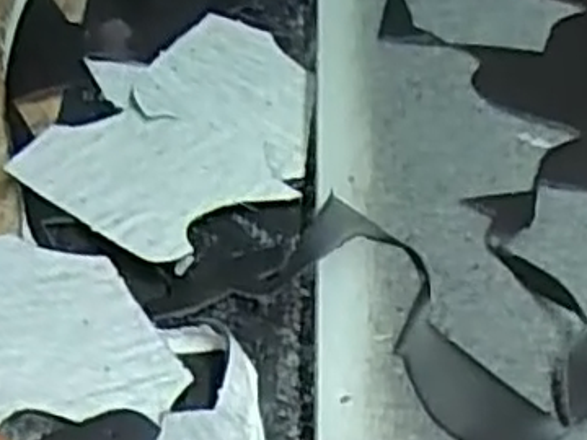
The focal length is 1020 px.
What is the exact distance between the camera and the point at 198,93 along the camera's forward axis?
587 mm

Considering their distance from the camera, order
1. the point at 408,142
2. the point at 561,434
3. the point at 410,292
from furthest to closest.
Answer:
the point at 408,142, the point at 410,292, the point at 561,434

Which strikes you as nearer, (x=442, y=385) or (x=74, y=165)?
(x=442, y=385)

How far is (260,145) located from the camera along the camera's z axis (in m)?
0.57

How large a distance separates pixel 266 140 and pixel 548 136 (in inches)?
6.12

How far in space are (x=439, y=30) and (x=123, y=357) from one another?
263mm

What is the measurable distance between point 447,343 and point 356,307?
46 mm

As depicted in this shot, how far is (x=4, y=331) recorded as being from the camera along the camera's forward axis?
47.6 cm

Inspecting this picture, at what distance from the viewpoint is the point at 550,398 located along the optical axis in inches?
17.99

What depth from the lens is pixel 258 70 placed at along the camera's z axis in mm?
604

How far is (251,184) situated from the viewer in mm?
554

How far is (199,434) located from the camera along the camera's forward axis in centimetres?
46.2

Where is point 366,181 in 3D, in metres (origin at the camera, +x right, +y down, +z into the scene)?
(0.038, -0.020, 0.529)

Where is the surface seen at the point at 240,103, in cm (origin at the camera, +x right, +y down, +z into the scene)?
(-3.0, -6.7, 59.3)

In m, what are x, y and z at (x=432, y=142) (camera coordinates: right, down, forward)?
(0.074, -0.041, 0.543)

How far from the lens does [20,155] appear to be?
0.53 m

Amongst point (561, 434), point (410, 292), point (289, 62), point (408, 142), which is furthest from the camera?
point (289, 62)

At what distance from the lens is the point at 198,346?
0.50 metres

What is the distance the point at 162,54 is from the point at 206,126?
0.167 ft

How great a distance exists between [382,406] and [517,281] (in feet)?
0.32

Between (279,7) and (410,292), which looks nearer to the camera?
(410,292)

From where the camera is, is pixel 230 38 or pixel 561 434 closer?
pixel 561 434

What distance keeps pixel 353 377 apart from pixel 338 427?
0.99 inches
